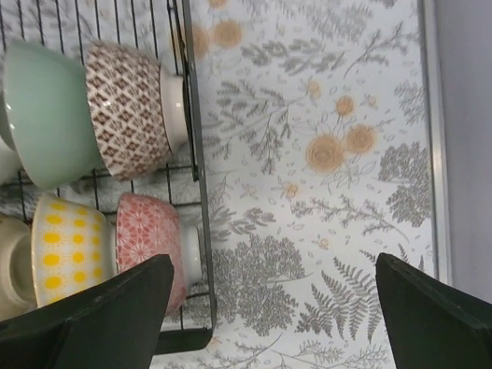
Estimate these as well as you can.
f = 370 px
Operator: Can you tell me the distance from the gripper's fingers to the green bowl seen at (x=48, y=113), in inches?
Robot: Estimated at 8.5 in.
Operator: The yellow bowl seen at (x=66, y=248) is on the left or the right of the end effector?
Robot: It's left for the yellow bowl seen at (x=66, y=248).
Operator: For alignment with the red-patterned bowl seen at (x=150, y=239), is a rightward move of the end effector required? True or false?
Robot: false
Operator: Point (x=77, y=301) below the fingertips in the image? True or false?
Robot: True.
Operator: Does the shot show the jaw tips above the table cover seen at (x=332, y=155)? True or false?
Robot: False.
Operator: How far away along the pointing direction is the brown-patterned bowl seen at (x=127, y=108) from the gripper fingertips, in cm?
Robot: Approximately 14.6 cm.
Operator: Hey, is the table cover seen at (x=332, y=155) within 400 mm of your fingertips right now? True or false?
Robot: true
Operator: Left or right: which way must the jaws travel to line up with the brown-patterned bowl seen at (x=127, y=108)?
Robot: Confirmed: left.
